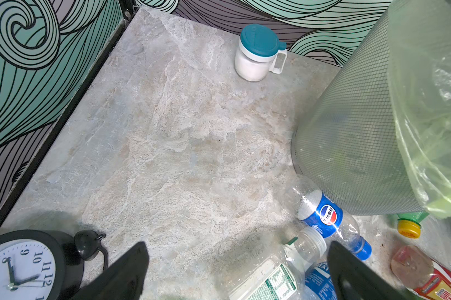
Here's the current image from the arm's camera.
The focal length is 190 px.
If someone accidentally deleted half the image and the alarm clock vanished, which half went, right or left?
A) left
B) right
A) left
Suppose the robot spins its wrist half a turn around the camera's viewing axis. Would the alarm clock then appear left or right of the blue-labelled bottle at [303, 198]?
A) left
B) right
B) right
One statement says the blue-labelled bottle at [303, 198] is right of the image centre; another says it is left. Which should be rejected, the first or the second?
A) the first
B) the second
B) the second
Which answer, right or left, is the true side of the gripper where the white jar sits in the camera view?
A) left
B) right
B) right
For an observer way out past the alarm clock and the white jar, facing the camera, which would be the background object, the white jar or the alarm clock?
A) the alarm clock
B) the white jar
A) the alarm clock
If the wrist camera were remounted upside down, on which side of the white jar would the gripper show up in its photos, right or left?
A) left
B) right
B) right
